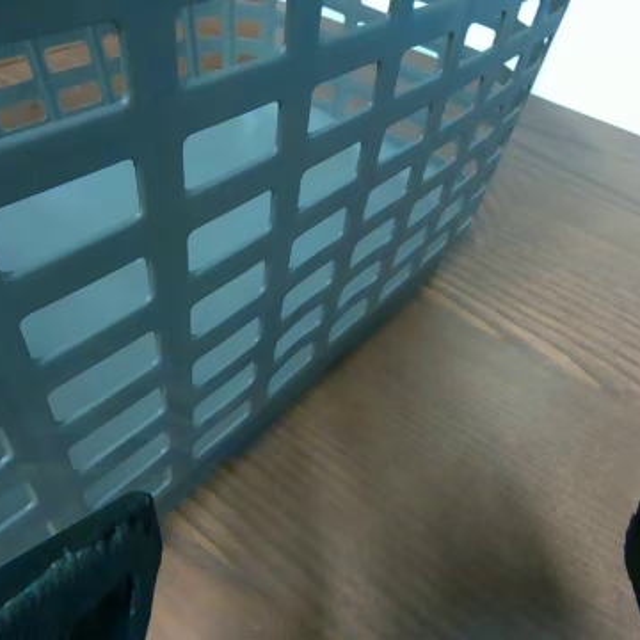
<question>What translation, sideways and vertical only, points the jaws at the grey basket seen at (150, 189)?
(A) left: 4.4 centimeters / up: 4.7 centimeters (B) left: 4.4 centimeters / down: 4.7 centimeters (C) right: 4.4 centimeters / up: 4.7 centimeters (D) right: 4.4 centimeters / down: 4.7 centimeters</question>
<answer>A</answer>
<question>If the gripper moves 2 centimeters in the direction it points, is it still short of the grey basket seen at (150, 189), or not?
(A) Yes (B) No</question>
<answer>A</answer>
